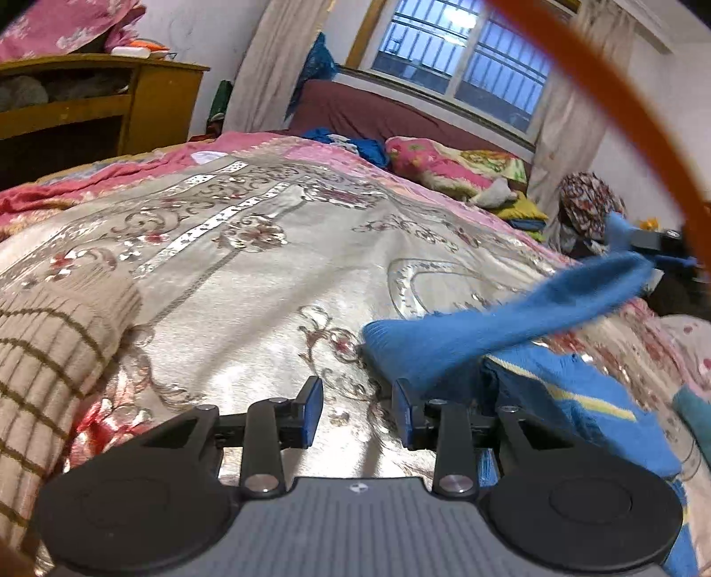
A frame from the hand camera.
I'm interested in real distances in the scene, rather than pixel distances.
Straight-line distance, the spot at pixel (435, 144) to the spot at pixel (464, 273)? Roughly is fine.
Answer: About 147 centimeters.
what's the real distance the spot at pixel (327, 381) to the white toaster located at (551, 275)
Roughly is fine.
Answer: This photo doesn't show any white toaster.
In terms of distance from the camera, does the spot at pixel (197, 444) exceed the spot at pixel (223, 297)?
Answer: No.
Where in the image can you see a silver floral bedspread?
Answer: (267, 275)
